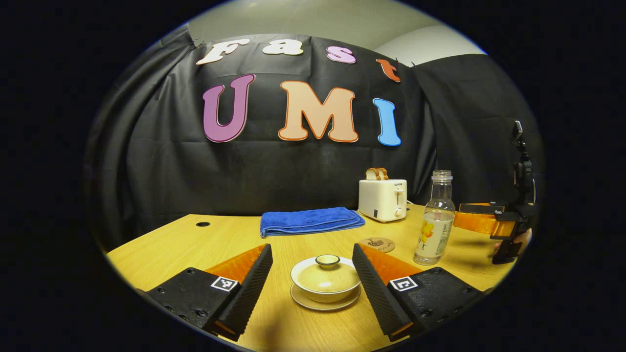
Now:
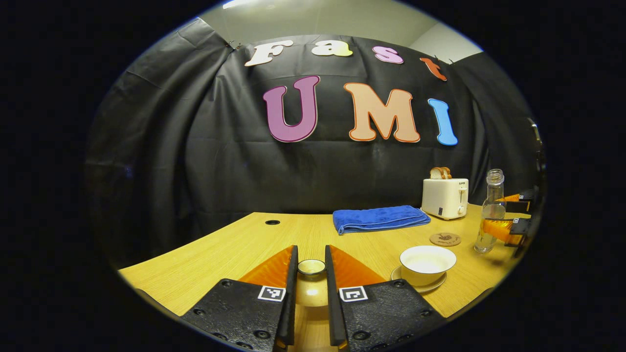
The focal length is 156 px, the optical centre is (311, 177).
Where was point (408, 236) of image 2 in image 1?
[333, 241]
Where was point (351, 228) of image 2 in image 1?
[274, 231]
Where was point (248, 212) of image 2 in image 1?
[183, 214]
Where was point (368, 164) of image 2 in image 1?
[299, 164]
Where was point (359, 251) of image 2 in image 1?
[275, 255]
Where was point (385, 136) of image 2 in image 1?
[318, 135]
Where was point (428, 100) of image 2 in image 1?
[373, 100]
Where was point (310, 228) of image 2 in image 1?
[236, 230]
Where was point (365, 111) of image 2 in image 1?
[298, 109]
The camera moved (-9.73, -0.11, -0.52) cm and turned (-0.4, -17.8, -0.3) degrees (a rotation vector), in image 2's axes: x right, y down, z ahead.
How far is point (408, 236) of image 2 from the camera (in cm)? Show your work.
Match in image 1: (333, 241)
Lens distortion: too large to triangulate
Depth by eye ≈ 34.6 cm
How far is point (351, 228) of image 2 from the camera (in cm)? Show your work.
Match in image 1: (274, 231)
Lens distortion: too large to triangulate
Depth by eye ≈ 45.7 cm
